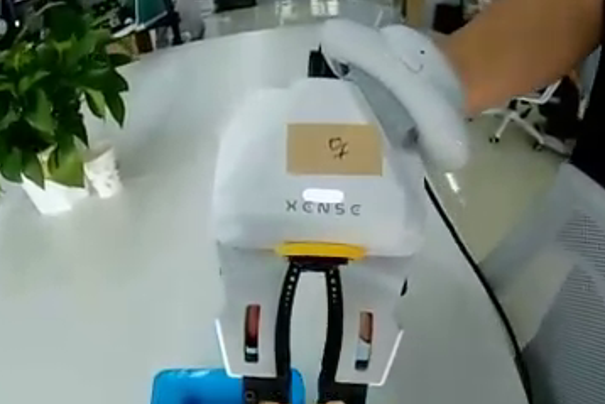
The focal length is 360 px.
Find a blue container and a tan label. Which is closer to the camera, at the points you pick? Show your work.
Blue container: at (193, 403), depth ≈ 29.2 cm
Tan label: at (320, 149), depth ≈ 9.4 cm
Comparison: 9.4 < 29.2
Answer: tan label
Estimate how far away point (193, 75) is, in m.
0.979
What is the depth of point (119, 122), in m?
0.517
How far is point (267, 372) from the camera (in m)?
0.154
